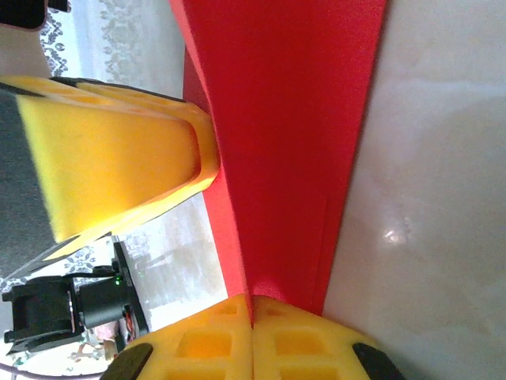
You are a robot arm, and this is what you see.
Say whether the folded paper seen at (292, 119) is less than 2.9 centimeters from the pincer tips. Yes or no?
No.
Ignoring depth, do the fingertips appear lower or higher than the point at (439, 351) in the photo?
Higher.
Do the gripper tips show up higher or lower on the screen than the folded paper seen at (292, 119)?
Lower.
